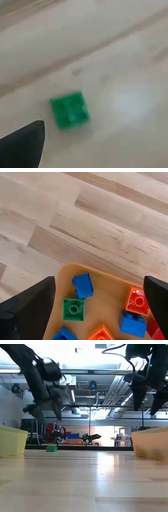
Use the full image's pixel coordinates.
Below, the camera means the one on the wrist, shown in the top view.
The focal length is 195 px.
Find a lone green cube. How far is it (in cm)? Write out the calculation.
Pixel: (71, 110)
Opposite edges: (53, 116), (86, 106)
Size in the image = √((86 − 53)² + (116 − 106)²) = 34 px
Real size ≈ 3.5 cm
Depth = focal length × real size ÷ size in the image = 195 × 3.5 ÷ 34 = 20.1 cm
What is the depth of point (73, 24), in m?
0.220
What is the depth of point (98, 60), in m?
0.224
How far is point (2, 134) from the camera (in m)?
0.199
